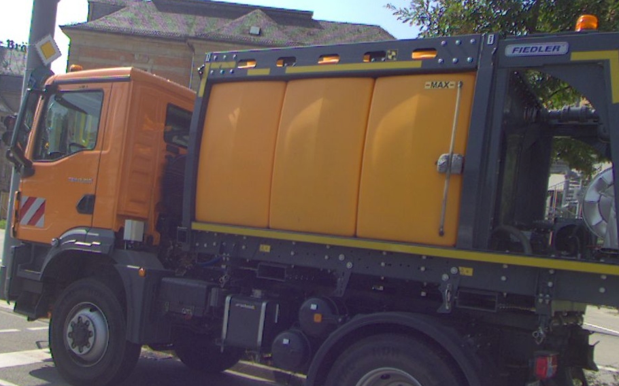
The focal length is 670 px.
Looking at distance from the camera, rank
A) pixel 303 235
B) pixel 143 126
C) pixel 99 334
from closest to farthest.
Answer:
pixel 303 235
pixel 99 334
pixel 143 126

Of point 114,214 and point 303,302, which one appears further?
point 114,214

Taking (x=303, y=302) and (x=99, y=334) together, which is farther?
(x=99, y=334)

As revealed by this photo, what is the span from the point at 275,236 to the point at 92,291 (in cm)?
202

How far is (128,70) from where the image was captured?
6.32 m

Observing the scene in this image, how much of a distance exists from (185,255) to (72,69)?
7.14 ft

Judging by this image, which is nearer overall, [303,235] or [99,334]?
[303,235]

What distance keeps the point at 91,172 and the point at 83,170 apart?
0.11m

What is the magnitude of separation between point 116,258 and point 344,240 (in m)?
2.25

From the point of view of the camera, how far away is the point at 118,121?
6215mm

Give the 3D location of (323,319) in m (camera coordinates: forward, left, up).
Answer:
(5.06, -0.10, -0.92)

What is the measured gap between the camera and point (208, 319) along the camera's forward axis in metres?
5.93

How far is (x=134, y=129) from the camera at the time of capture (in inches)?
247

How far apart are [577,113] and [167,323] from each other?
158 inches

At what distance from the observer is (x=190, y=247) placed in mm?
5653

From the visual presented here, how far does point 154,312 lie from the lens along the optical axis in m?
5.76

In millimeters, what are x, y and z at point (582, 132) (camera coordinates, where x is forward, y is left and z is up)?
(6431, -2433, 511)

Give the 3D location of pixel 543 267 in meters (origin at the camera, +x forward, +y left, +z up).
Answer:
(4.34, -1.44, -0.45)

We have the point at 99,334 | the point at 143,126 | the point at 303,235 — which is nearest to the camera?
the point at 303,235

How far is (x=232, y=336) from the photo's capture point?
756cm

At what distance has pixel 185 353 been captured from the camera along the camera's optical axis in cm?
781

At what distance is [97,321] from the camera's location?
6012 mm

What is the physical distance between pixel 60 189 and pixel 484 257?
411 cm
